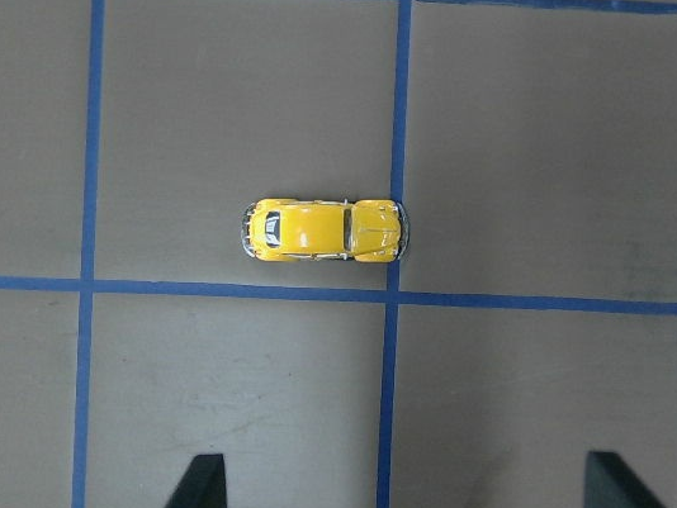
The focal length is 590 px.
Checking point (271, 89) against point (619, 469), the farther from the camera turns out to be point (271, 89).
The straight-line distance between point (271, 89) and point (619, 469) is 40 centimeters.
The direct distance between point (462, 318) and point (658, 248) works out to 17 centimeters.
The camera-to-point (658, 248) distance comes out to 46 centimeters.
